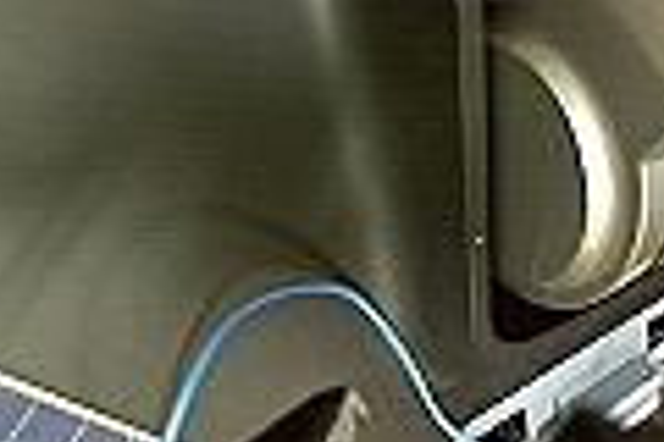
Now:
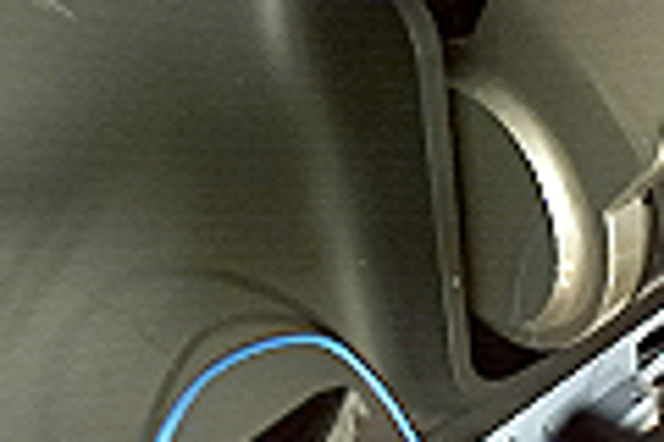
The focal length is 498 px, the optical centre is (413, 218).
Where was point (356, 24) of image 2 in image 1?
out of view
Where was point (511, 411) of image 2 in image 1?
[525, 378]
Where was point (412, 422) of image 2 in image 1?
[428, 382]
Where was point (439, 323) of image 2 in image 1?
[461, 281]
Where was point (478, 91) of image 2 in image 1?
[517, 45]
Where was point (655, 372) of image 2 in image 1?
[662, 356]
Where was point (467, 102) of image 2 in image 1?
[505, 56]
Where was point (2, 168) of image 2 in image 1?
[48, 96]
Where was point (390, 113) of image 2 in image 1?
[426, 64]
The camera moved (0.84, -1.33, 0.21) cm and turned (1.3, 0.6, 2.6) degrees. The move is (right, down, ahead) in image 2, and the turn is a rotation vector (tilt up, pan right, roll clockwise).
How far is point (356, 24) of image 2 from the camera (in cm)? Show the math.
Match in image 1: out of view, so can't triangulate
Depth by eye ≈ 16.5 cm
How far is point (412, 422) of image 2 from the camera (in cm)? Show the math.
Match in image 1: (428, 382)
Lens distortion: small
Without the rotation = (428, 382) rotated by (-1.3, -0.6, -2.6) degrees = (431, 394)
Disparity in y = 394 - 422 = -28 px
Pixels from centre = 394 - 218 = 176 px
Depth = (focal length · move down - pixels from centre · move ahead) / disparity = (498 · (-1.33) - 176 · 0.21) / (-28) = (-662.34 - 36.96) / (-28) = -699.3 / (-28) = 25.0 cm
